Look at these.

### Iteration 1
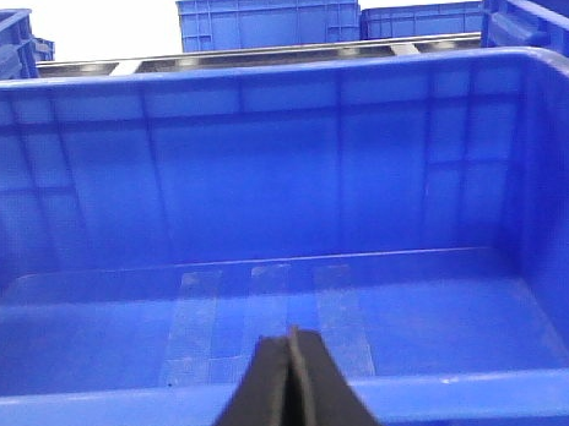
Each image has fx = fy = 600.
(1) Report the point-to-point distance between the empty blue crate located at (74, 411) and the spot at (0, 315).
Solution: 339 millimeters.
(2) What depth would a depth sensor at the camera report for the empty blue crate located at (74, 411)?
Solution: 151 millimeters.

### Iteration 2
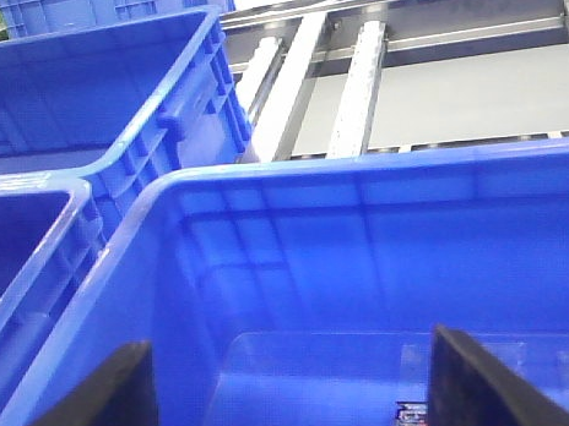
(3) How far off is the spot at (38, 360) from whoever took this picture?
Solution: 311 millimeters.
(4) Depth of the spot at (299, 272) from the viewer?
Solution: 440 millimeters.
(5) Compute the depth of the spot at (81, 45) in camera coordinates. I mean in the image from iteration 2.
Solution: 729 millimeters.
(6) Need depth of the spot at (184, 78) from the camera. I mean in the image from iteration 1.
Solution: 419 millimeters.

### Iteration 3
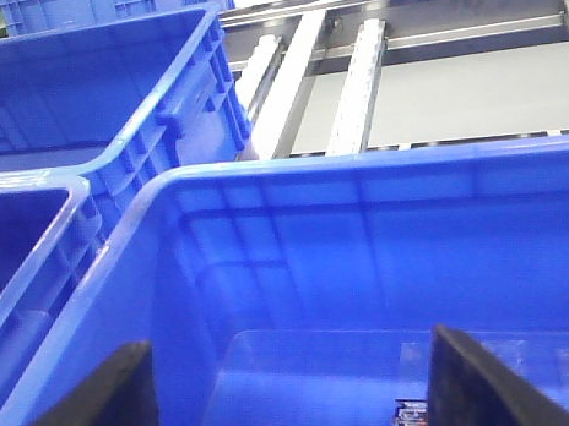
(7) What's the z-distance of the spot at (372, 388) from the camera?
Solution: 432 millimeters.
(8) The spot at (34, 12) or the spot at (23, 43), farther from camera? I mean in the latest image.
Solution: The spot at (34, 12).
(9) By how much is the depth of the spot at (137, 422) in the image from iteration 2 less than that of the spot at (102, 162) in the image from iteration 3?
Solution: 351 millimeters.
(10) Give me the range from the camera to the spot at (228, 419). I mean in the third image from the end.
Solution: 83 millimeters.
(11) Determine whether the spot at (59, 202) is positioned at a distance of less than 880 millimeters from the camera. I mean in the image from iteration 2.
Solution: Yep.
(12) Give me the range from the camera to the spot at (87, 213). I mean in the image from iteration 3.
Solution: 427 millimeters.
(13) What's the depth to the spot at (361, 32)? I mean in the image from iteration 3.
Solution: 974 millimeters.
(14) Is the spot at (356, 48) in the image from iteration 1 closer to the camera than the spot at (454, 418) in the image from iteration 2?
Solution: Nope.
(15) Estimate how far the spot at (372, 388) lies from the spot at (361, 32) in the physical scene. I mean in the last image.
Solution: 685 millimeters.
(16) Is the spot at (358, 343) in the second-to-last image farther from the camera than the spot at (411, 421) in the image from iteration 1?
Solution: Yep.
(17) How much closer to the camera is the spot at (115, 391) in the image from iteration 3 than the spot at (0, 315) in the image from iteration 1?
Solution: 357 millimeters.
